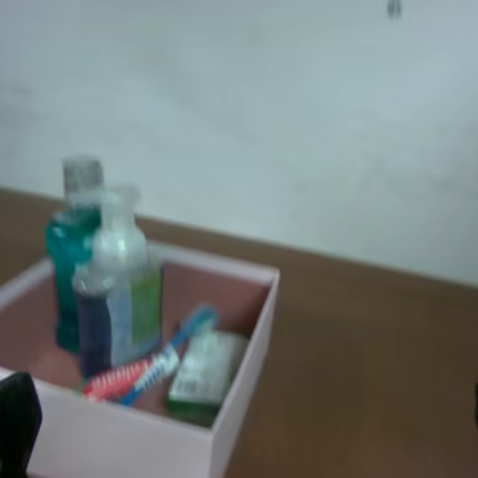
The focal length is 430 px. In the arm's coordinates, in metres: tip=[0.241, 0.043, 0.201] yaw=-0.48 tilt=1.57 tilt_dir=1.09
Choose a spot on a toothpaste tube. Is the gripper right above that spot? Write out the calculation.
Toothpaste tube: at (203, 319)
Spot straight below the gripper: below the picture
Offset right in the picture ≈ -0.023 m
Offset up in the picture ≈ 0.267 m
Picture right, in the arm's axes = (cos(yaw), sin(yaw)) = (cos(-0.48), sin(-0.48)) = (0.887, -0.462)
Picture up, in the arm's axes = (-sin(yaw), cos(yaw)) = (0.462, 0.887)
Move = offset right * picture right + offset up * picture up = -0.023 * (0.887, -0.462) + 0.267 * (0.462, 0.887) = (0.103, 0.247) m
Target = tip + move = (0.241, 0.043) + (0.103, 0.247) = (0.344, 0.290) m
Length of the move = sqrt(0.103^2 + 0.247^2) = 0.268 m
Lined up (within 0.02 m)? 0.268 >= 0.02, so no
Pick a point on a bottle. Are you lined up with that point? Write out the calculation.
Bottle: at (118, 279)
Spot straight below the gripper: below the picture
Offset right in the picture ≈ -0.090 m
Offset up in the picture ≈ 0.223 m
Picture right, in the arm's axes = (cos(yaw), sin(yaw)) = (cos(-0.48), sin(-0.48)) = (0.887, -0.462)
Picture up, in the arm's axes = (-sin(yaw), cos(yaw)) = (0.462, 0.887)
Move = offset right * picture right + offset up * picture up = -0.090 * (0.887, -0.462) + 0.223 * (0.462, 0.887) = (0.023, 0.239) m
Target = tip + move = (0.241, 0.043) + (0.023, 0.239) = (0.264, 0.282) m
Length of the move = sqrt(0.023^2 + 0.239^2) = 0.240 m
Lined up (within 0.02 m)? 0.240 >= 0.02, so no
